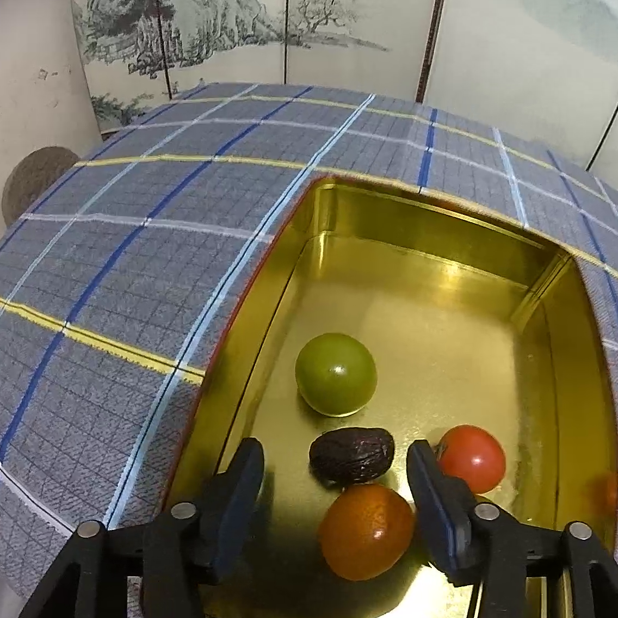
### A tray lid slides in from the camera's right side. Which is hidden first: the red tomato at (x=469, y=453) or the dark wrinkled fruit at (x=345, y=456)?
the red tomato

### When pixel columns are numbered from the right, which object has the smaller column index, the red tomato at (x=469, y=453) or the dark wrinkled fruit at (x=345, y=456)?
the red tomato

